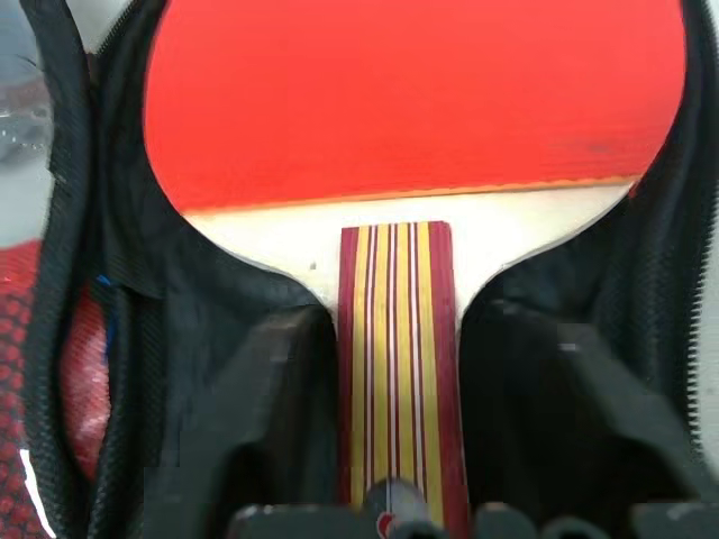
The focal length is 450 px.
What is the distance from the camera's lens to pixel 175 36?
125mm

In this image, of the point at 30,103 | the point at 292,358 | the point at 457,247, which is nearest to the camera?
the point at 292,358

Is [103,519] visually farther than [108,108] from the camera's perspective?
No

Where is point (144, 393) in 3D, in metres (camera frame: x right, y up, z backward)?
(-0.053, -0.031, -0.110)

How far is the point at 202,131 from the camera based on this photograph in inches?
4.56

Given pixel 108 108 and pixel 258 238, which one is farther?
pixel 108 108

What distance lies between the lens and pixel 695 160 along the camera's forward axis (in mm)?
119

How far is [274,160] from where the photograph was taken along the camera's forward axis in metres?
0.11

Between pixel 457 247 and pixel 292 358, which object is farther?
pixel 457 247

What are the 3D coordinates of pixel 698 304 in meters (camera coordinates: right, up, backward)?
(0.085, -0.009, -0.109)

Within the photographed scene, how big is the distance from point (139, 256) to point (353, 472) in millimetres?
85

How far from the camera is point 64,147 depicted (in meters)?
0.13

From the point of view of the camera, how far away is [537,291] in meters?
0.10

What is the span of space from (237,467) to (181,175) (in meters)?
0.08

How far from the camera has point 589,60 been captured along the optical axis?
10.8 centimetres

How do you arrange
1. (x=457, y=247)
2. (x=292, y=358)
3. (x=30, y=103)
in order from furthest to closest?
(x=30, y=103)
(x=457, y=247)
(x=292, y=358)

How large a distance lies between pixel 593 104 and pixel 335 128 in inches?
2.46

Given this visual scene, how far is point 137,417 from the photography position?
108mm

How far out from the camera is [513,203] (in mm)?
99

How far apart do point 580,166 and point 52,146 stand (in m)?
0.15

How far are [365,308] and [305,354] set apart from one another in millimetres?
19

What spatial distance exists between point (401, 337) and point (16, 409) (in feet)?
0.31

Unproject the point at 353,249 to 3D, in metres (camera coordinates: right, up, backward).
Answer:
(0.000, 0.004, -0.099)
